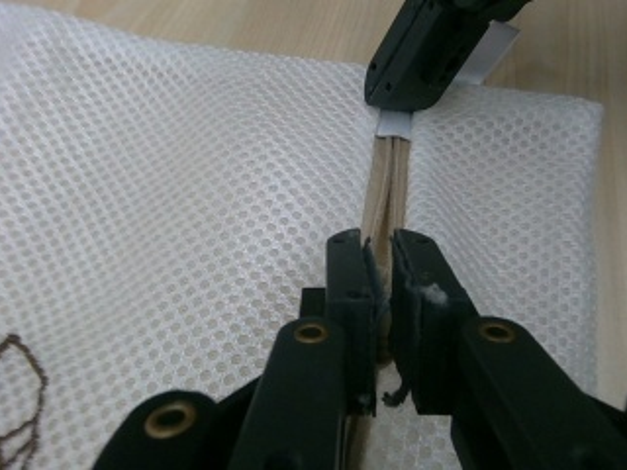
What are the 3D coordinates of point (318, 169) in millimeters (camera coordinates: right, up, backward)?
(2, 23, -150)

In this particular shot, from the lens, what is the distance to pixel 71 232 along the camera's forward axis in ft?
0.434

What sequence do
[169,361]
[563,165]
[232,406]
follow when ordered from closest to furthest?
1. [232,406]
2. [169,361]
3. [563,165]

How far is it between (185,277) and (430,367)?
2.90 inches

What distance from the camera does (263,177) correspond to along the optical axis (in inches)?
5.67

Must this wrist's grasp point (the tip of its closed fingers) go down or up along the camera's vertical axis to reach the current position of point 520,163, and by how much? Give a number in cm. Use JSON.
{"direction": "up", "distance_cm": 3.2}

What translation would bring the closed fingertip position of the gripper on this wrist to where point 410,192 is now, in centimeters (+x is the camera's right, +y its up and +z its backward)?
(1.4, 2.1, -2.3)

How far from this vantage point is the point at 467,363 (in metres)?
0.062

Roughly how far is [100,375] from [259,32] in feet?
0.486

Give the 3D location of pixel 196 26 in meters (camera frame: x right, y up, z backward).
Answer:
(-0.050, 0.090, -0.187)

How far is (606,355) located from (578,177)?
5.9 centimetres

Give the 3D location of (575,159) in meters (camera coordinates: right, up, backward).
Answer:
(0.090, 0.026, -0.140)

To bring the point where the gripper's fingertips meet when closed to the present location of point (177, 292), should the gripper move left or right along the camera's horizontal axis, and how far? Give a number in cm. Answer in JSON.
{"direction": "left", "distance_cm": 5.4}

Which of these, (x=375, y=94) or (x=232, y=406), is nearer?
(x=232, y=406)

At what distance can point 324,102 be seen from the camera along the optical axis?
16.2cm

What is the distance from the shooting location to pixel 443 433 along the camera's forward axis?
0.298ft

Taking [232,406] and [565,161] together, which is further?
[565,161]

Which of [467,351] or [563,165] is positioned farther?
[563,165]

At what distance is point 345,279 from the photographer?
0.082 metres

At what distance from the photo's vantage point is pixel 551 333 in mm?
118

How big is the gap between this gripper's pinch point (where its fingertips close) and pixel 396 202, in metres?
0.032

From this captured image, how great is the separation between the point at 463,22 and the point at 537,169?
5.5cm

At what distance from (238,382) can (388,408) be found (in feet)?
0.117

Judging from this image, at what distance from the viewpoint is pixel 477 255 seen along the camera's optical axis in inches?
4.91

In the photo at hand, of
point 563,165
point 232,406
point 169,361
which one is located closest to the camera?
point 232,406

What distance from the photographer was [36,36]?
0.575 ft

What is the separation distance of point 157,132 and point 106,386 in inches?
3.77
